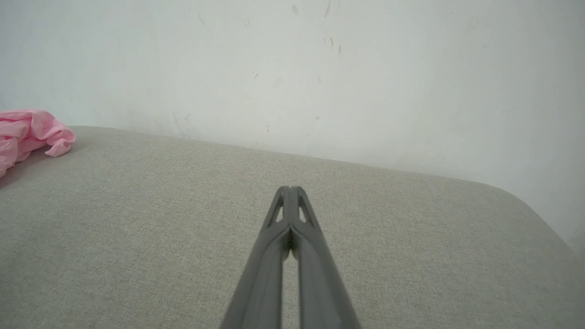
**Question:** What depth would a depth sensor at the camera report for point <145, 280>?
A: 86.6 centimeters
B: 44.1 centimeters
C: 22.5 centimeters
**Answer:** C

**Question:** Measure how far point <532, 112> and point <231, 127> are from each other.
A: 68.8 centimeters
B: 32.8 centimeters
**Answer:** A

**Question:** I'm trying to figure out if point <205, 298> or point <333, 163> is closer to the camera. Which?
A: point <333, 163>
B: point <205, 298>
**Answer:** B

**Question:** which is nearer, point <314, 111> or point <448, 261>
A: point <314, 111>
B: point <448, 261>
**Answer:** B

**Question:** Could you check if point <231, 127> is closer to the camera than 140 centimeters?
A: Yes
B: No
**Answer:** A

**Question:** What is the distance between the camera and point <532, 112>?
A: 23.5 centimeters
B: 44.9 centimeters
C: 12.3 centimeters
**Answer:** B

